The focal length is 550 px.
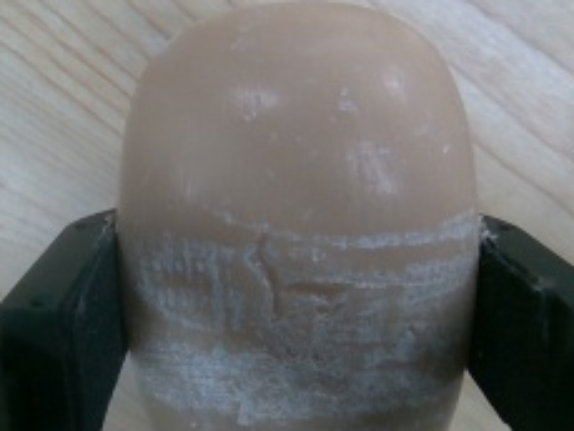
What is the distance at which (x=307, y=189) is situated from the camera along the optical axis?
0.067m

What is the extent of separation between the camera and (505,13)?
11.4 cm

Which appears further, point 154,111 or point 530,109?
point 530,109

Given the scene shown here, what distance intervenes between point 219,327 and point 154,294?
0.011m

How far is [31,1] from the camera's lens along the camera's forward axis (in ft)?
0.372

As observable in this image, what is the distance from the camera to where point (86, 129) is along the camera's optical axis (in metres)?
0.121

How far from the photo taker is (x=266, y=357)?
2.91 inches

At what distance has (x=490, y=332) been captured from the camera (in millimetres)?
82

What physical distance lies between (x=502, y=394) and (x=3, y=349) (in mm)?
68

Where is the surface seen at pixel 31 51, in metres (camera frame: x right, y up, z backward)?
(-0.056, 0.036, -0.116)

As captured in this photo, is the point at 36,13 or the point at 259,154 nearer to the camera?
the point at 259,154

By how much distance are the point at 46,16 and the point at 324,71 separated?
0.254 feet

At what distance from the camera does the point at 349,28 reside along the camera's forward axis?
70 mm

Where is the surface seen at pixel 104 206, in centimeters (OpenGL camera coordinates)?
(-4.3, 0.2, -12.7)

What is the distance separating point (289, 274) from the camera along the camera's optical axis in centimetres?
7.0

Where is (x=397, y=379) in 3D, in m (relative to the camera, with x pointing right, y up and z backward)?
(0.015, -0.023, -0.076)

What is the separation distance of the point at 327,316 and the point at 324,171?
0.019 meters

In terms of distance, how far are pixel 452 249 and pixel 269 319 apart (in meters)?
0.026

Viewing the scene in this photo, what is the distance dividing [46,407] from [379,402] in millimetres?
45

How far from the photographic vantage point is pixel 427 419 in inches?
3.18

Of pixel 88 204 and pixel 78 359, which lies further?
pixel 88 204
